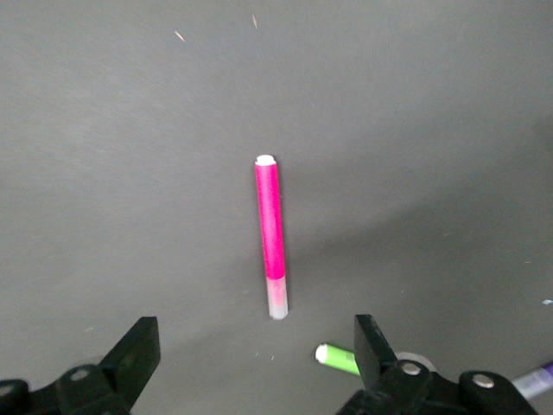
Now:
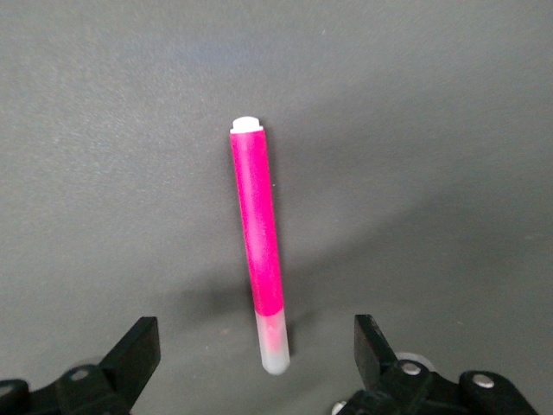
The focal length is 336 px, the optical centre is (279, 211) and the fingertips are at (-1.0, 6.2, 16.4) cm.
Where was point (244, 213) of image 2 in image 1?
[262, 214]
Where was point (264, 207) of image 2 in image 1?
[276, 210]
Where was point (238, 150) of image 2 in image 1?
[259, 175]
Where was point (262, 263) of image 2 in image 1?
[272, 246]
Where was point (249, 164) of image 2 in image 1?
[267, 184]
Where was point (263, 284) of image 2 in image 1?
[272, 259]
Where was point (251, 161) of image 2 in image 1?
[269, 182]
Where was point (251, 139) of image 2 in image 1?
[269, 169]
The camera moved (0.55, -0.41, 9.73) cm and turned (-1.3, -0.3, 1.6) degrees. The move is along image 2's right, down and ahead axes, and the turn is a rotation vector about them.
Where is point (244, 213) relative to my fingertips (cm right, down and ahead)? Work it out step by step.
Match in image 1: (262, 214)
Lens distortion: small
With the camera's turn undone = (262, 214) rotated by (1.3, 0.3, -1.6) degrees = (264, 207)
Shift in x = 264 - 244 = 20 px
Pixels from centre = 264 - 279 = -15 px
Depth = (focal length * move right - pixels from centre * move ahead) / shift = (336 * 0.55 - (-15) * 9.73) / 20 = (184.8 - (-145.95)) / 20 = 330.75 / 20 = 16.5 cm
Right of the camera = (x - centre x) * depth / focal length = (244 - 279) * 16.5 / 336 = -1.7 cm
Down from the camera = (y - centre y) * depth / focal length = (213 - 211) * 16.5 / 336 = 0.1 cm
From the fingertips = (right, down, depth) - fingertips = (-1.7, 0.1, 16.5) - (-1.0, 6.2, 16.4) = (-0.7, -6.1, 0.1) cm
Would closing now pinch that exact spot? no
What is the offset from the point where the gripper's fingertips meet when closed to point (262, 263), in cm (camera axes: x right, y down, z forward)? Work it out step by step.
Match in image 1: (272, 246)
Lens distortion: small
With the camera's turn undone = (272, 246) rotated by (1.3, 0.3, -1.6) degrees = (275, 238)
Shift in y = 238 - 263 = -25 px
Pixels from centre = 238 - 211 = 27 px
Depth = (focal length * move down - pixels from centre * move ahead) / shift = (336 * (-0.41) - 27 * 9.73) / (-25) = (-137.76 - 262.71) / (-25) = -400.47 / (-25) = 16.0 cm
Right of the camera = (x - centre x) * depth / focal length = (262 - 279) * 16.0 / 336 = -0.8 cm
Down from the camera = (y - centre y) * depth / focal length = (263 - 211) * 16.0 / 336 = 2.5 cm
From the fingertips = (right, down, depth) - fingertips = (-0.8, 2.5, 16.0) - (-1.0, 6.2, 16.4) = (0.2, -3.7, -0.4) cm
Would closing now pinch that exact spot? no
